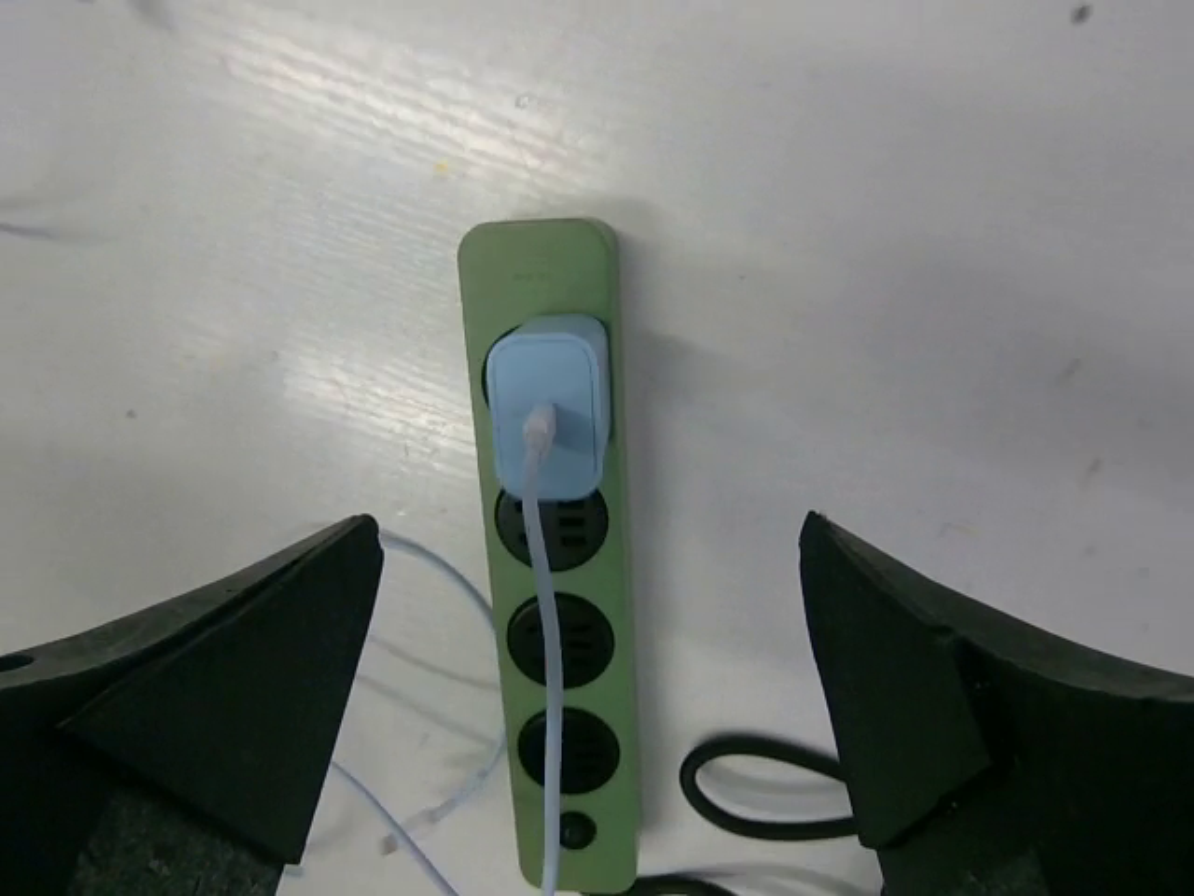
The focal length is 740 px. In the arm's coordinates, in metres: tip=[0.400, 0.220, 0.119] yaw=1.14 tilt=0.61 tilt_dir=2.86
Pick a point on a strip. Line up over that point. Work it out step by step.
Strip: at (551, 262)
Where the gripper would land: (623, 437)
Offset right in the image ≈ -0.020 m
Offset up in the image ≈ 0.051 m
Image right, in the arm's axes = (cos(yaw), sin(yaw)) = (cos(1.14), sin(1.14)) = (0.418, 0.909)
Image up, in the arm's axes = (-sin(yaw), cos(yaw)) = (-0.909, 0.418)
Move = offset right × image right + offset up × image up = -0.020 × (0.418, 0.909) + 0.051 × (-0.909, 0.418) = (-0.055, 0.003) m
Target = tip + move = (0.400, 0.220) + (-0.055, 0.003) = (0.345, 0.223) m
Distance to move = √((-0.055)² + 0.003²) = 0.055 m
Lined up already (within 0.02 m)? 0.055 ≥ 0.02, so no
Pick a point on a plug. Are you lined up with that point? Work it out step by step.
Plug: at (547, 411)
Where the gripper would land: (623, 437)
Offset right in the image ≈ -0.013 m
Offset up in the image ≈ 0.019 m
Image right, in the arm's axes = (cos(yaw), sin(yaw)) = (cos(1.14), sin(1.14)) = (0.418, 0.909)
Image up, in the arm's axes = (-sin(yaw), cos(yaw)) = (-0.909, 0.418)
Move = offset right × image right + offset up × image up = -0.013 × (0.418, 0.909) + 0.019 × (-0.909, 0.418) = (-0.023, -0.004) m
Target = tip + move = (0.400, 0.220) + (-0.023, -0.004) = (0.377, 0.216) m
Distance to move = √((-0.023)² + (-0.004)²) = 0.023 m
Lined up (within 0.02 m)? 0.023 ≥ 0.02, so no
